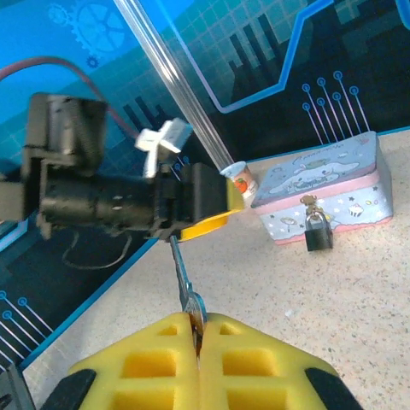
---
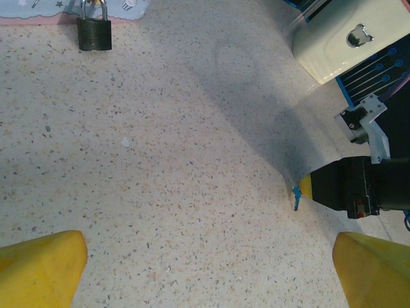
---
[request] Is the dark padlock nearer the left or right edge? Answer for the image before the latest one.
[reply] Right.
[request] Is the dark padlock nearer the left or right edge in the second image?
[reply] Left.
